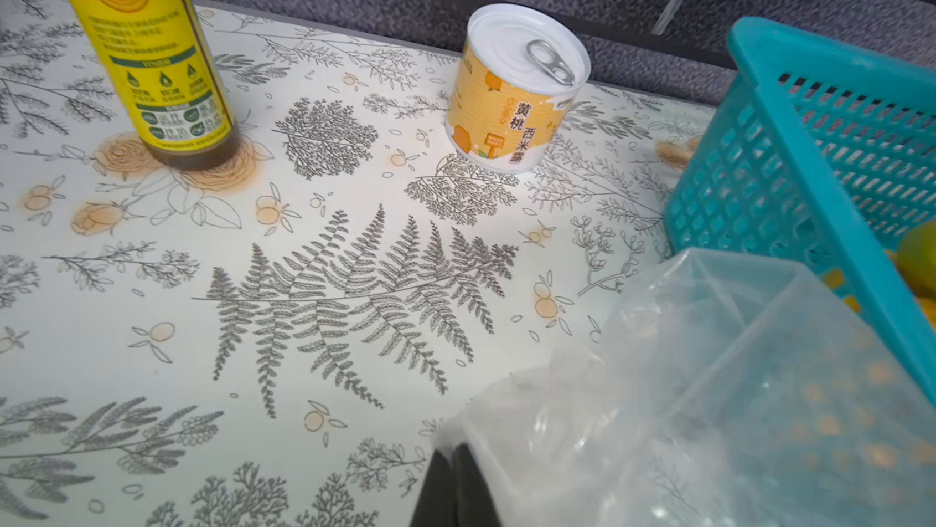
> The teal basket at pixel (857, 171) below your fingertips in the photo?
no
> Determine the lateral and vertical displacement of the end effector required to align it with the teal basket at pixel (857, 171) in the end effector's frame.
right: 27.1 cm / up: 2.1 cm
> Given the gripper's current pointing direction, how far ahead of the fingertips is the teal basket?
17.9 cm
